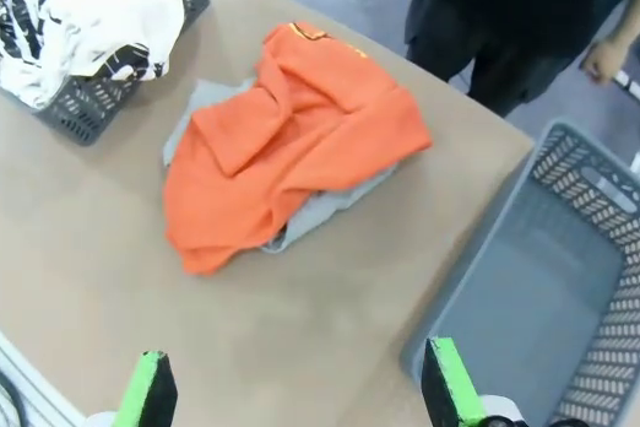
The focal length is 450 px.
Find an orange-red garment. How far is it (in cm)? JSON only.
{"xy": [293, 131], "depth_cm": 46.3}
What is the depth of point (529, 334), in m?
0.473
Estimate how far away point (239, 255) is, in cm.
49.2
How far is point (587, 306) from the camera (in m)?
0.479
